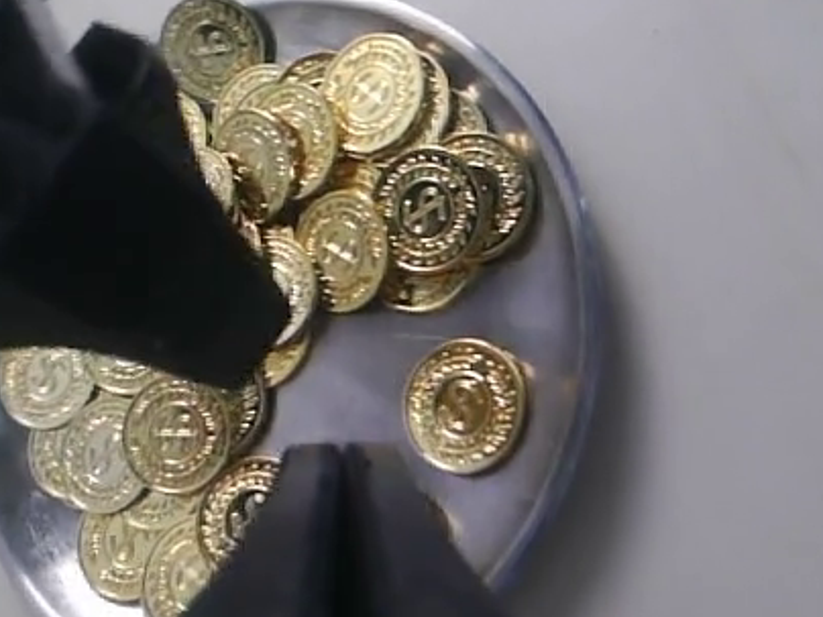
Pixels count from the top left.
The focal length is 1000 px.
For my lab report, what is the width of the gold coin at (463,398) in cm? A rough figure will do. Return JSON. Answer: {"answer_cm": 3}
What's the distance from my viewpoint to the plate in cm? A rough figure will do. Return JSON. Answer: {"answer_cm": 26}
